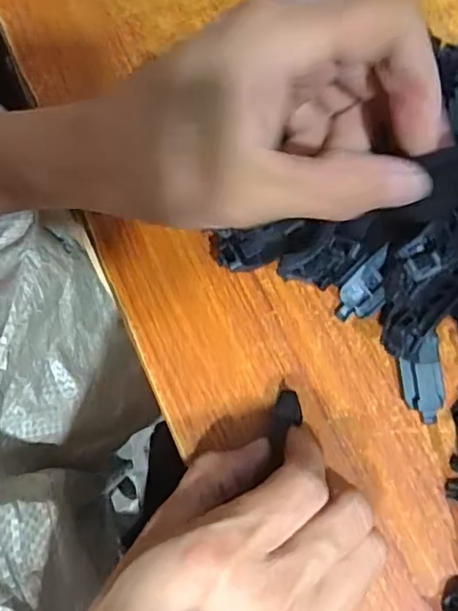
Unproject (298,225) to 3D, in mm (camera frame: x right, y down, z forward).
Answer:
(32, -37, 259)

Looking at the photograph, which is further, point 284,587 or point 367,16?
point 284,587

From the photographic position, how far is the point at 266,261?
0.27 metres

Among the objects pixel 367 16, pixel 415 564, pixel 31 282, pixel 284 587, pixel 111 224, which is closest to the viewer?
pixel 367 16

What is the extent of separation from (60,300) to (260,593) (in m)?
0.22

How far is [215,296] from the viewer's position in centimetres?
26.6

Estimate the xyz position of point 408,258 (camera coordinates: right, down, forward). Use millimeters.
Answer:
(68, -18, 217)

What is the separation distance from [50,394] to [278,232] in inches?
7.45

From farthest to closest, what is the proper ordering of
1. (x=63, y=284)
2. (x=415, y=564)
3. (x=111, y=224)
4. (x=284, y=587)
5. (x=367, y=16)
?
(x=63, y=284) > (x=111, y=224) > (x=415, y=564) > (x=284, y=587) > (x=367, y=16)

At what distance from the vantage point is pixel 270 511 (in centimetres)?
19.0

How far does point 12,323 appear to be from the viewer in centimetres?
29.2

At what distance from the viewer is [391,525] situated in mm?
242

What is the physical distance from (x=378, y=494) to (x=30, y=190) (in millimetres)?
182

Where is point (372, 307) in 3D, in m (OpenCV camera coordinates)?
(0.064, 0.000, 0.258)

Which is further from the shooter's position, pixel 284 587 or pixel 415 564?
pixel 415 564

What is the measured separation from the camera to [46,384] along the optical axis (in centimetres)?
35.6

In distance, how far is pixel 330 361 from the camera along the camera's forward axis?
259mm

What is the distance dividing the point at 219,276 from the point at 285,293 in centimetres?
3.2

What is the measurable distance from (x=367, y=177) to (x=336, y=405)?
126 mm

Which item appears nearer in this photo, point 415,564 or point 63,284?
point 415,564

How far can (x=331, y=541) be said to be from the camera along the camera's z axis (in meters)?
0.19

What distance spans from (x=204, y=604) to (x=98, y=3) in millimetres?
305

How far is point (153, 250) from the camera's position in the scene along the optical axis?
0.27 m
